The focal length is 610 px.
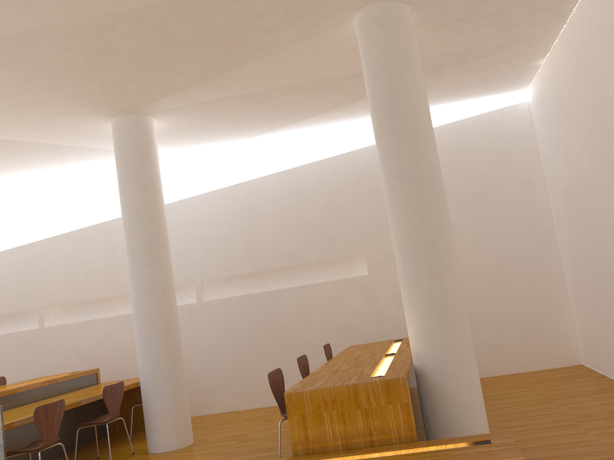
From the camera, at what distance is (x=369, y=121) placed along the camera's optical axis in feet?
24.5

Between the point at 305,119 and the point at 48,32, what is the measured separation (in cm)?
319

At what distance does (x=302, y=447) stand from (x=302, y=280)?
13.4ft

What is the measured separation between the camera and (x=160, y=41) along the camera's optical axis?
15.2 feet

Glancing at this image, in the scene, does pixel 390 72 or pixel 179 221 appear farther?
pixel 179 221

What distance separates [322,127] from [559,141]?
8.96ft

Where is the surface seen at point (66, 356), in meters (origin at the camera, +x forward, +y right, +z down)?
(8.05, -3.11, 1.64)

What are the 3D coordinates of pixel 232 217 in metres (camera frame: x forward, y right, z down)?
(7.80, -0.94, -0.16)

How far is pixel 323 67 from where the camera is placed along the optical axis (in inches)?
217

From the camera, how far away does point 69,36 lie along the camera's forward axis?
443 centimetres

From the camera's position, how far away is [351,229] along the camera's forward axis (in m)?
7.49

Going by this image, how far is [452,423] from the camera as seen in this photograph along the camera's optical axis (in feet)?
13.0

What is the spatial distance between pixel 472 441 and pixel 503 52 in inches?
149

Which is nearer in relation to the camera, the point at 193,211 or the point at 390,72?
the point at 390,72

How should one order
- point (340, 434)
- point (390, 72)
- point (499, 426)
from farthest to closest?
point (499, 426) > point (390, 72) > point (340, 434)

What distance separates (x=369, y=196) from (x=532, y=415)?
3445 millimetres

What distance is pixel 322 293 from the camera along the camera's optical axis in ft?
24.5

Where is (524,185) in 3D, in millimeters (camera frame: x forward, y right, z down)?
(7138, 2563, -521)

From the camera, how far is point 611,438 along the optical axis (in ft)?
12.5

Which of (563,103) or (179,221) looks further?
(179,221)

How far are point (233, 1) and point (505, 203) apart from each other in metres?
4.32

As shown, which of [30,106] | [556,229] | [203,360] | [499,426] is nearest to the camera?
[499,426]

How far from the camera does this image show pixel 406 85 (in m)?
4.26
